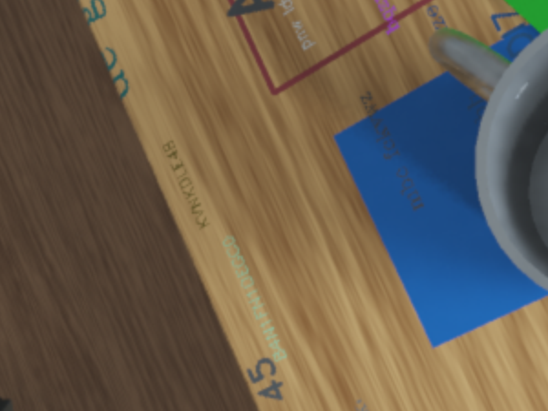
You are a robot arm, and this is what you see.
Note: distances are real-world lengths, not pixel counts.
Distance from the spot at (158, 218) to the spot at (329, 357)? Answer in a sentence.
The real-world distance between the spot at (329, 357) and the spot at (158, 218) is approximately 112.3 centimeters.
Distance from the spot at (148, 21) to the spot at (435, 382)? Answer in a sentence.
The real-world distance between the spot at (435, 382) and the spot at (148, 21) is approximately 20.7 centimeters.
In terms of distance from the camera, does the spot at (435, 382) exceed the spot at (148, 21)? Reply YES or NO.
NO
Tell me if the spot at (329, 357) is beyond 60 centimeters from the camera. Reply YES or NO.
NO
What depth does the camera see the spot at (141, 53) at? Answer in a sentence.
The picture puts the spot at (141, 53) at a depth of 40.5 centimeters.
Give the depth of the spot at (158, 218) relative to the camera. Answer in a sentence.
The distance from the camera to the spot at (158, 218) is 146.2 centimeters.
